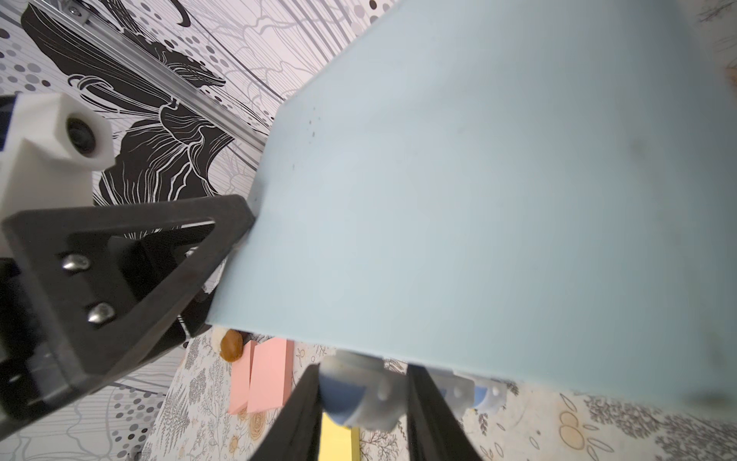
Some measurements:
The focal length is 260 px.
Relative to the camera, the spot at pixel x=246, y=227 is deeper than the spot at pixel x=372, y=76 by 25 mm.
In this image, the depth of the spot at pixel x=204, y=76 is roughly 546 mm.
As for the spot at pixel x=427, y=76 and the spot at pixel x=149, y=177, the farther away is the spot at pixel x=149, y=177.
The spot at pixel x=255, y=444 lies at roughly 314 mm from the camera.
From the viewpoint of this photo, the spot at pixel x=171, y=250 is 160 mm away.
